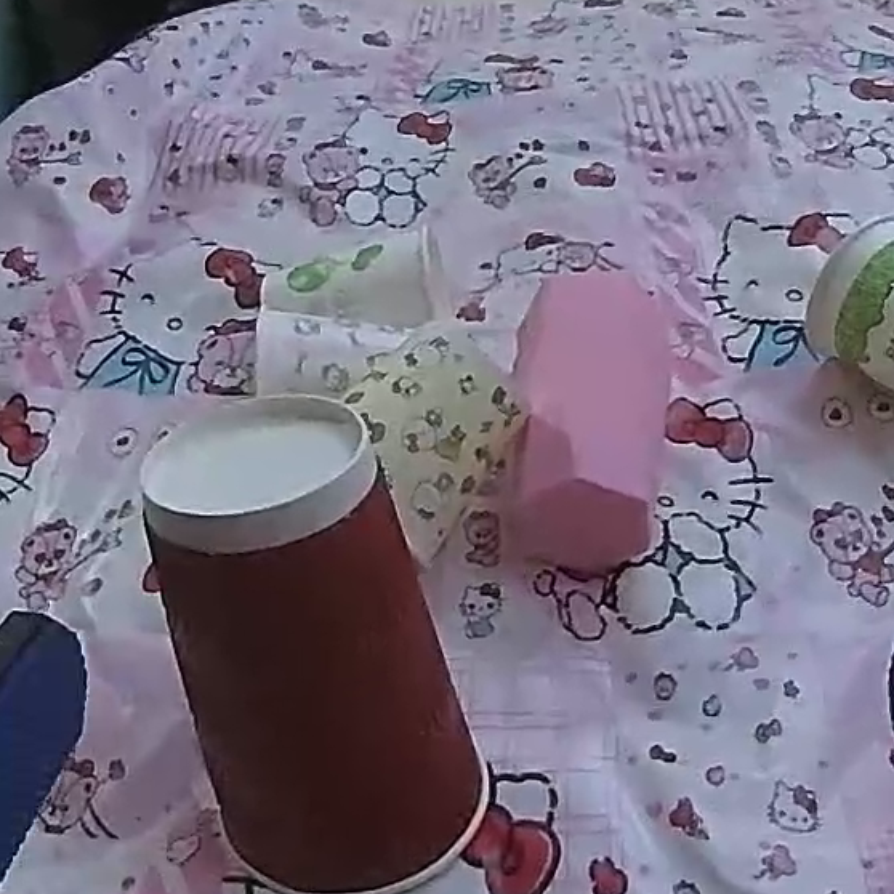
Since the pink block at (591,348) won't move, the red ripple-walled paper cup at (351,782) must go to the right in the image to meet it.
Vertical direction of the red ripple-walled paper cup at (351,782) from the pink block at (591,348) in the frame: down
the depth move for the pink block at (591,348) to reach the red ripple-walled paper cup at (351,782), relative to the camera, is closer
